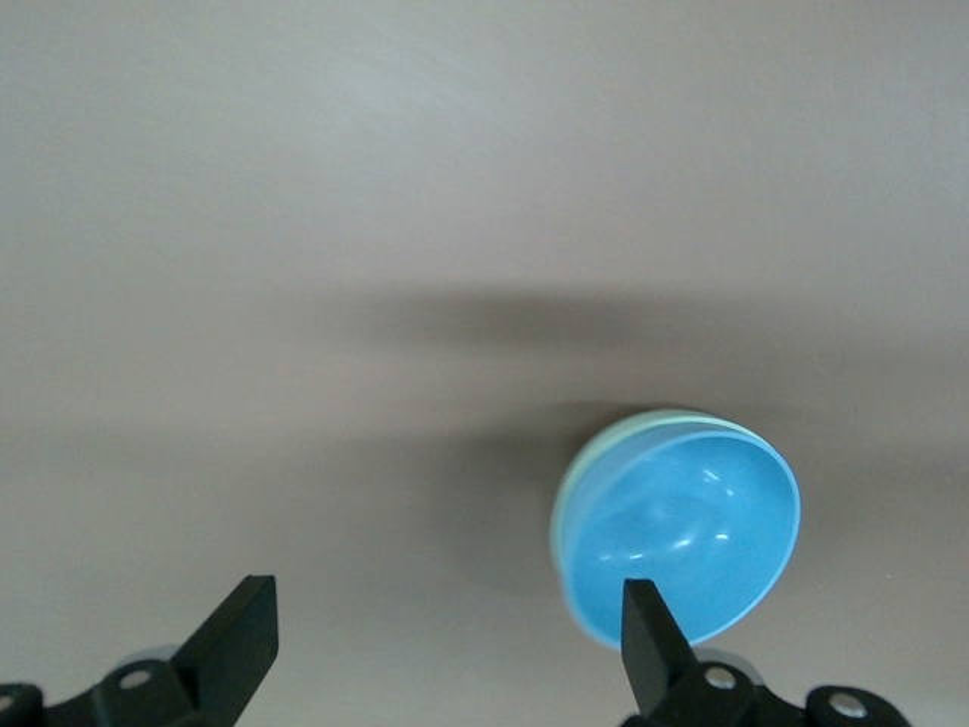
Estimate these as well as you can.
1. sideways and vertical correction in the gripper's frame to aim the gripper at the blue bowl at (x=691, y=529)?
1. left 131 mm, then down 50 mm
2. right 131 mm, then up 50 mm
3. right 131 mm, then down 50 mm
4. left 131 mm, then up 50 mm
3
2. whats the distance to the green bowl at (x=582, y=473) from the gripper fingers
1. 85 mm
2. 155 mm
2
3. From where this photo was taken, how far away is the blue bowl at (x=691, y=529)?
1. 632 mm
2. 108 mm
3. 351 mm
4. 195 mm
3
